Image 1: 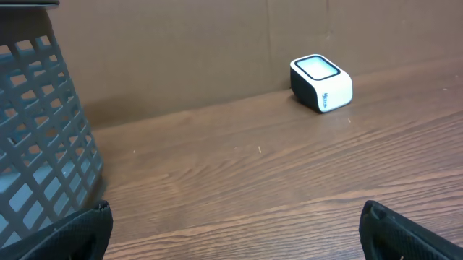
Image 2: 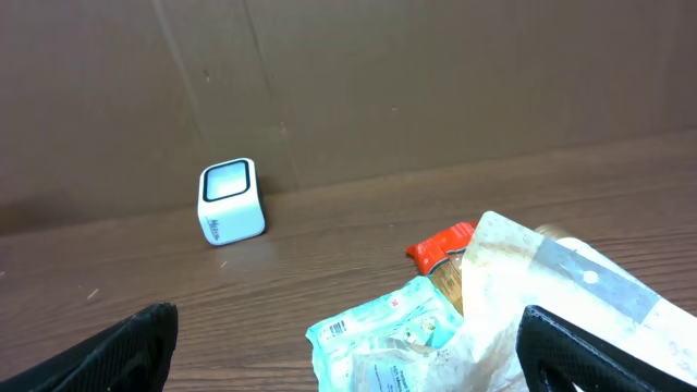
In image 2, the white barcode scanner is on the left.
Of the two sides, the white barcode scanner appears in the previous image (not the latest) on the right.
